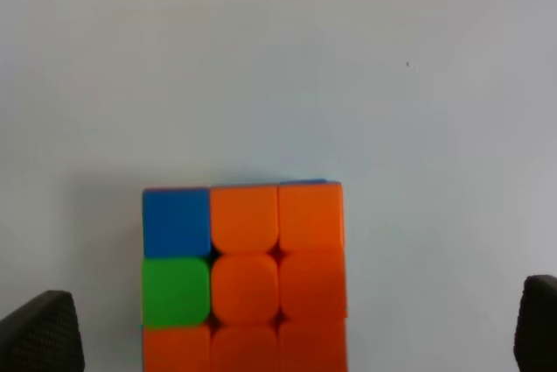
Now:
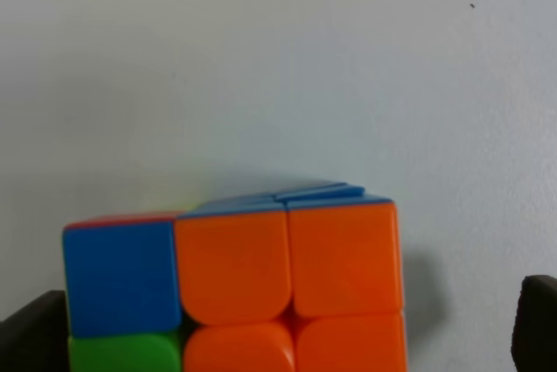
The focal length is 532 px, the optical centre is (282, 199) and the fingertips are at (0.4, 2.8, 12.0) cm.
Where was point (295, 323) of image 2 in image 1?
[279, 257]
